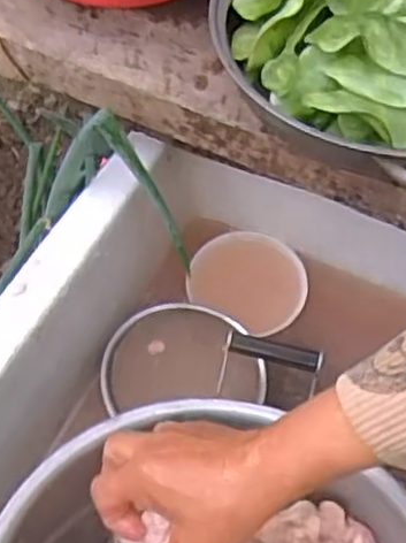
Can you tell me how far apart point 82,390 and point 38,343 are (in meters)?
0.116

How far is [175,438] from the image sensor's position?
1.484 ft

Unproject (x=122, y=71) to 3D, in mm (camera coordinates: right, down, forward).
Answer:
(-62, -153, 586)

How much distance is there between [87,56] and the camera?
59.5 cm

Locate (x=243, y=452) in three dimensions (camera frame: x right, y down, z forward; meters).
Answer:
(0.021, 0.095, 0.426)

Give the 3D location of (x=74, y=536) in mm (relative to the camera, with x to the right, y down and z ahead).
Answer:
(-93, 189, 580)

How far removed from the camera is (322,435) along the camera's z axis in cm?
40.6

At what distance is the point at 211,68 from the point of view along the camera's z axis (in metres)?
0.587

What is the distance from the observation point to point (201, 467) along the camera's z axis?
431mm

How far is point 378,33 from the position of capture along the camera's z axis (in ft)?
1.663

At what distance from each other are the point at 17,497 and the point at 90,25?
0.362 m

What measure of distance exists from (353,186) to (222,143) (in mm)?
104

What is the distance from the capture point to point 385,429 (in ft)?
1.277

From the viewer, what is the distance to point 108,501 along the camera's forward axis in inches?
18.00

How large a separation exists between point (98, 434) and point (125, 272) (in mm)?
201

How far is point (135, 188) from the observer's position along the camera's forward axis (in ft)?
2.025
